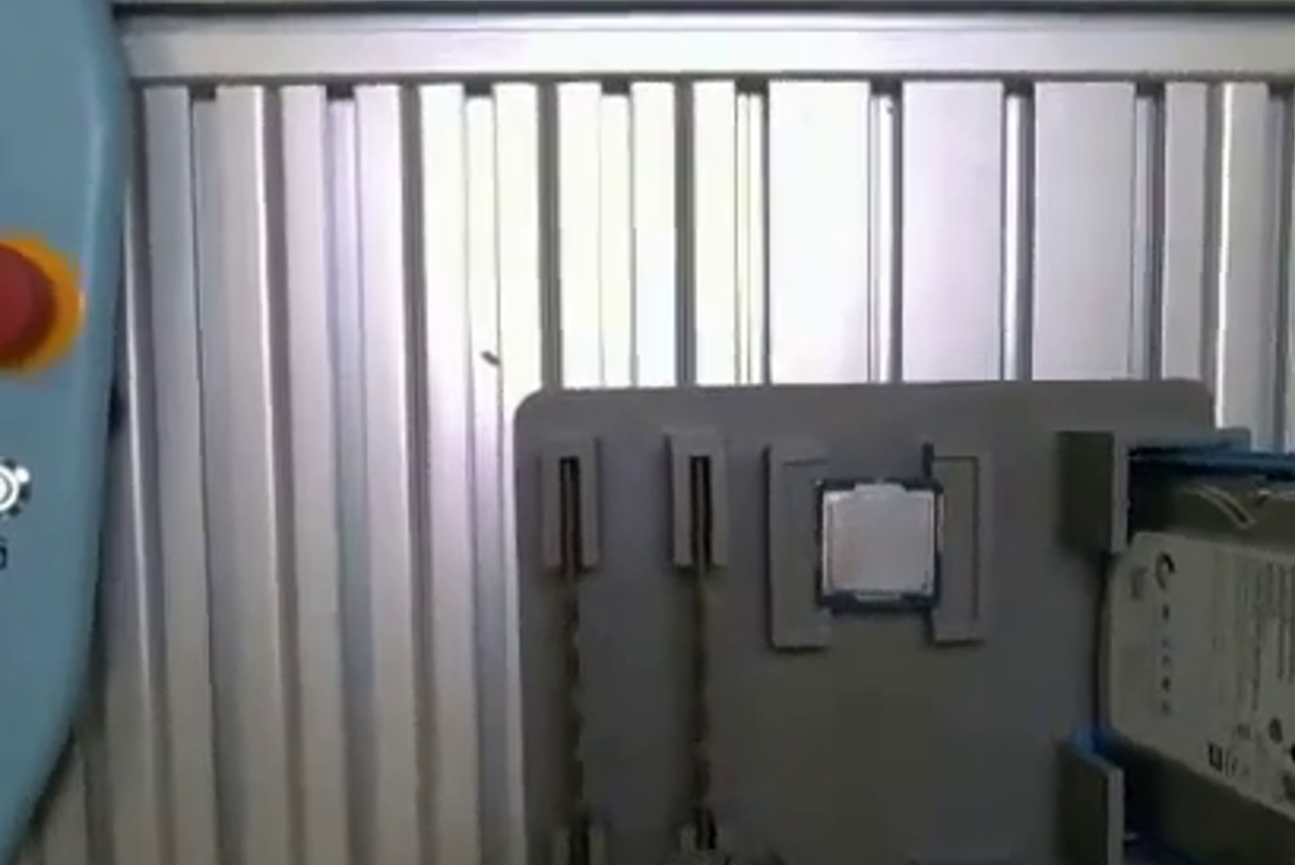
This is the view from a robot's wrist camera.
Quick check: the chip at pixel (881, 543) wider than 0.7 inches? Yes.
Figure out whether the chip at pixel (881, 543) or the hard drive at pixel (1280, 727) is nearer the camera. The hard drive.
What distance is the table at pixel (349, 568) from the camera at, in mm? 373 millimetres.
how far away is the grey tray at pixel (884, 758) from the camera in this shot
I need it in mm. 374 millimetres.
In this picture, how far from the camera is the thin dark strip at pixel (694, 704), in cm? 37.0 centimetres.
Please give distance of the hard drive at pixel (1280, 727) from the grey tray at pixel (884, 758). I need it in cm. 12.1 centimetres.
